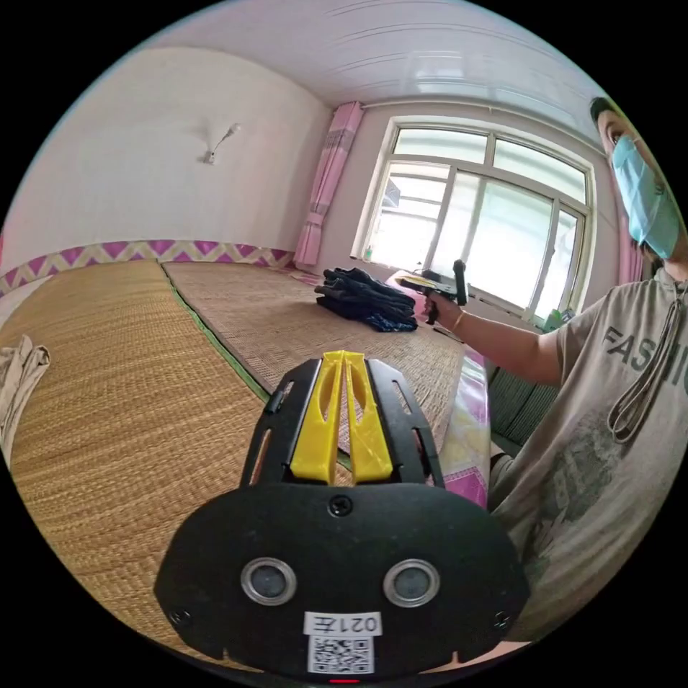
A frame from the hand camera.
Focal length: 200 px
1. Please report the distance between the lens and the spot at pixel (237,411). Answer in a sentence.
The range from the camera to the spot at pixel (237,411) is 23.6cm.
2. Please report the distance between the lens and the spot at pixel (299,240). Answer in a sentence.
The range from the camera to the spot at pixel (299,240) is 204.9cm.
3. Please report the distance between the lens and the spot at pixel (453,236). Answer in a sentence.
The range from the camera to the spot at pixel (453,236) is 149.0cm.
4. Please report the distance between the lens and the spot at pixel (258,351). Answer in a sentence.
The range from the camera to the spot at pixel (258,351) is 39.0cm.
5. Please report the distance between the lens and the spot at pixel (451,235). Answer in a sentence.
The range from the camera to the spot at pixel (451,235) is 149.9cm.
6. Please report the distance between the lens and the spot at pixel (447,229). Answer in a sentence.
The range from the camera to the spot at pixel (447,229) is 149.8cm.
